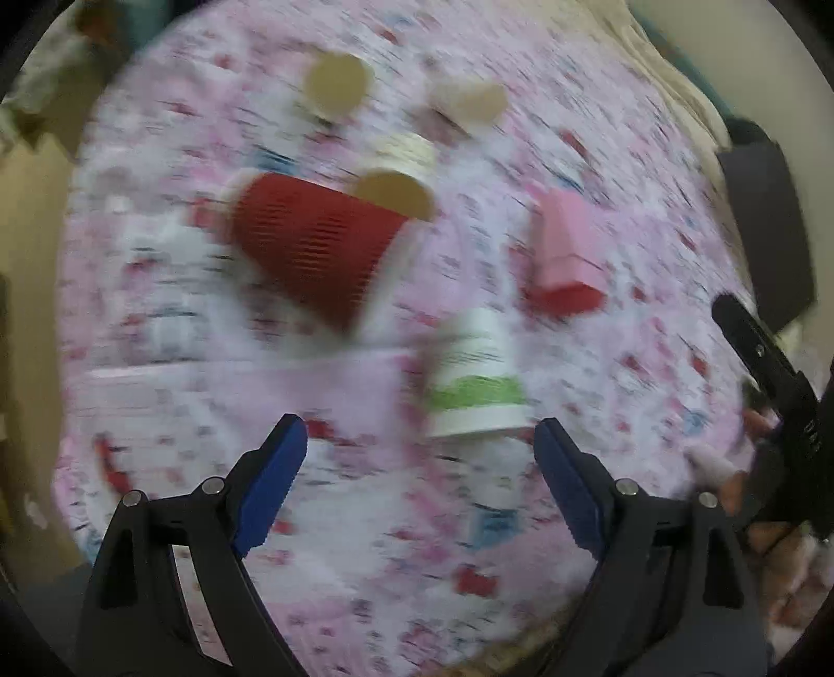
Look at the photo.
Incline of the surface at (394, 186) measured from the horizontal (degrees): 67
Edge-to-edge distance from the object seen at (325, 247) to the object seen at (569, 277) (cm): 13.4
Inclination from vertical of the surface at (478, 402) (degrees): 62
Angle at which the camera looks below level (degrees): 69
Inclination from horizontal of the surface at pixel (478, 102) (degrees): 75
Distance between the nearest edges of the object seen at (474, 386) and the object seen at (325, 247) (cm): 5.5
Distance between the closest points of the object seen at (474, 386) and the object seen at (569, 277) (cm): 7.0
